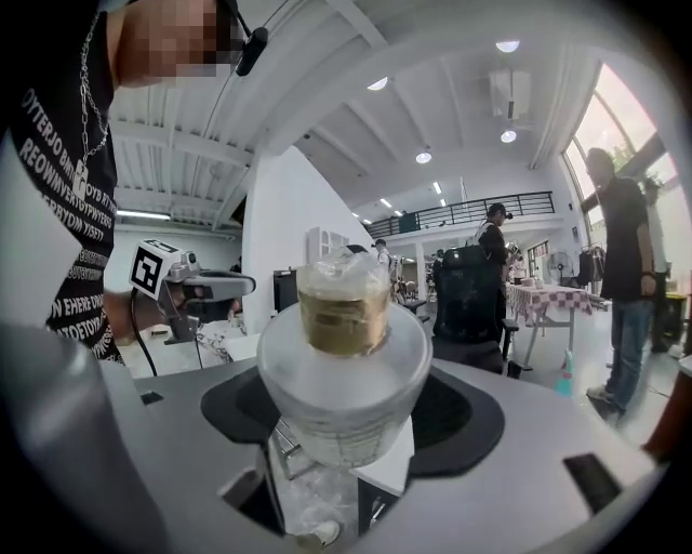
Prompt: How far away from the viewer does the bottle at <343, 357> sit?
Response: 0.2 feet

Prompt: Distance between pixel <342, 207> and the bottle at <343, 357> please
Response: 13.9 feet

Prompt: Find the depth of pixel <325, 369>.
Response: 0.2 feet

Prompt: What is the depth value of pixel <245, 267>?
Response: 4.6 feet

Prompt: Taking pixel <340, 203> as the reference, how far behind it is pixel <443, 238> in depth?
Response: 5.0 feet

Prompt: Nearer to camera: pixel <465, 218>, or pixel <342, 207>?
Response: pixel <342, 207>

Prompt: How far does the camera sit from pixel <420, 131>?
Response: 13.2 feet

